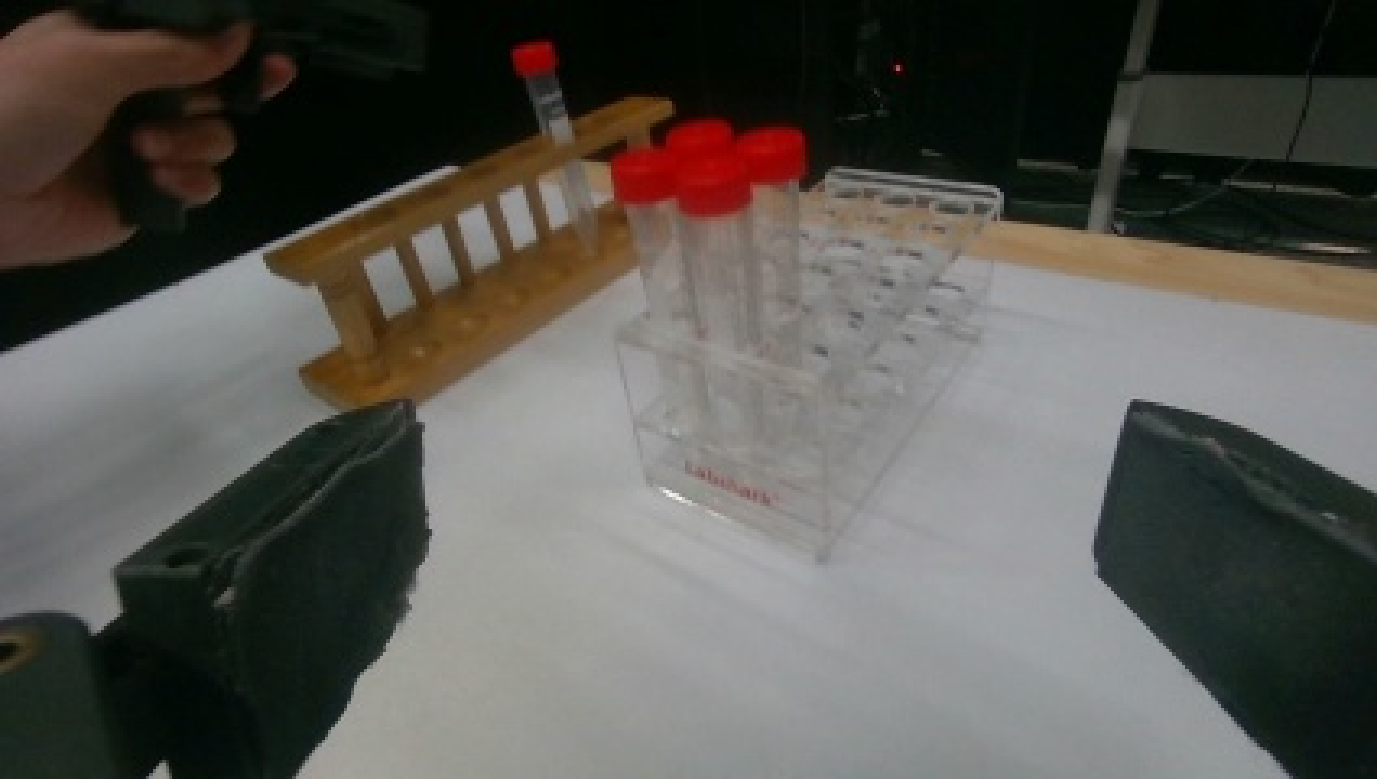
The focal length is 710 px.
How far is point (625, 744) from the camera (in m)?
0.196
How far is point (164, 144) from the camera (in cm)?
28.0
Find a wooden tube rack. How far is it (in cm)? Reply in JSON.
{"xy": [404, 355], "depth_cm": 35.5}
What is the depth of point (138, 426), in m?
0.362
